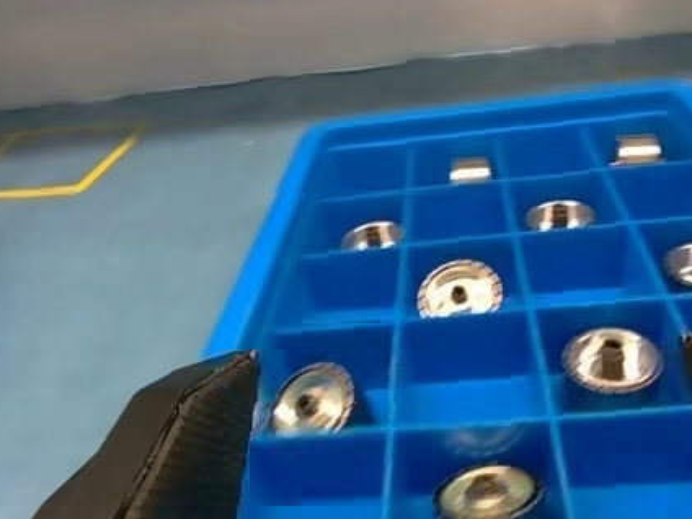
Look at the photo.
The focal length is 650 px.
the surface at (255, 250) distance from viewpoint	0.303 metres.
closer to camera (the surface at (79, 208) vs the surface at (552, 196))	The surface at (552, 196).
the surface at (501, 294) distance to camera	0.288 metres.
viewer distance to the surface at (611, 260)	0.300 metres.
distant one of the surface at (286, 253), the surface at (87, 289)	The surface at (87, 289).
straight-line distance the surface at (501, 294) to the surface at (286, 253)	0.101 metres.
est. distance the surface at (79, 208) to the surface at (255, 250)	0.314 metres.
